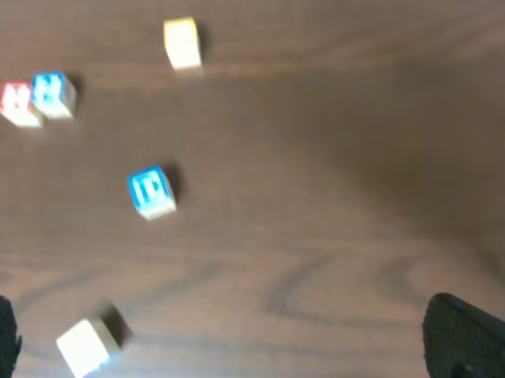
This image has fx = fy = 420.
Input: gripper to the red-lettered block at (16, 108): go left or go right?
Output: left
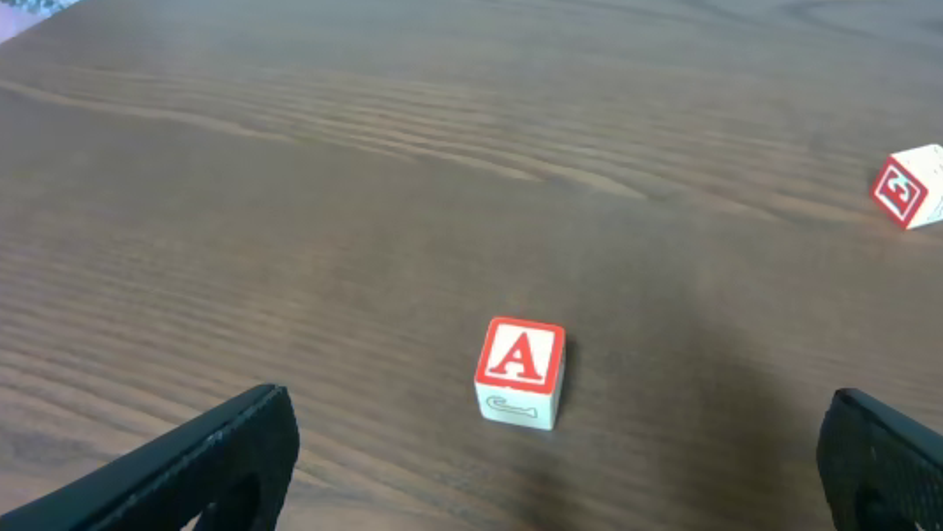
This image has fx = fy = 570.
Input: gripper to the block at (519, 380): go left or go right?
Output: left
